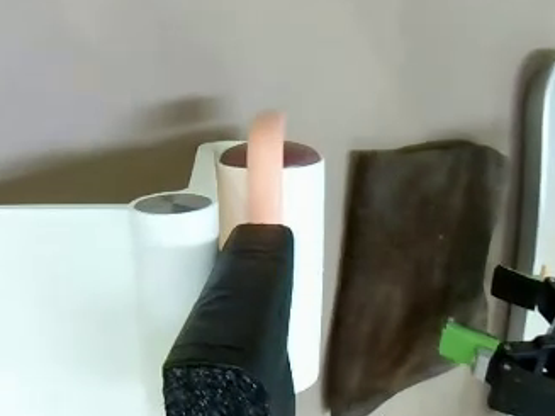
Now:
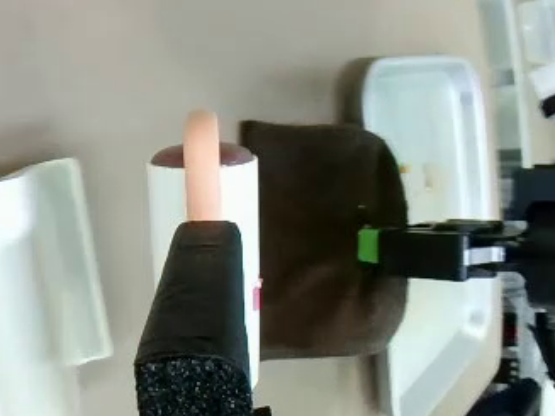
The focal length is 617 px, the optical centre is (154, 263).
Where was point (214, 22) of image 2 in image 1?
out of view
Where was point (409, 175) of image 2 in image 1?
out of view
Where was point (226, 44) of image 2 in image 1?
[417, 24]
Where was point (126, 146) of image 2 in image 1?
[304, 129]
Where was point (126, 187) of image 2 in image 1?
hidden
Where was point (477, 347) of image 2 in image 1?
out of view
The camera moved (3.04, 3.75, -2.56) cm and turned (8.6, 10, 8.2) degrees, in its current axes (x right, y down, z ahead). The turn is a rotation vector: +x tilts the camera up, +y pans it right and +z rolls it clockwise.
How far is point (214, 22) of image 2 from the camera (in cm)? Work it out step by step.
Match in image 1: out of view, so can't triangulate
Depth by eye ≈ 38.4 cm
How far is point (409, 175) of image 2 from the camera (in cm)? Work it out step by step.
Match in image 1: out of view, so can't triangulate
Depth by eye ≈ 58.4 cm
